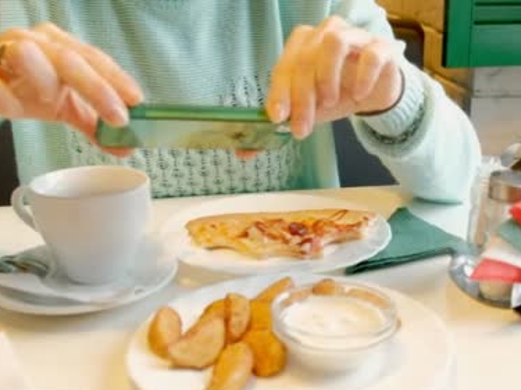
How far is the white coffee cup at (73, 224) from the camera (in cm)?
72.5
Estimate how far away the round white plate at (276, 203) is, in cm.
82.2
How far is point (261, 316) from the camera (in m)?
0.66
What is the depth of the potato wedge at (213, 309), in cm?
66.4
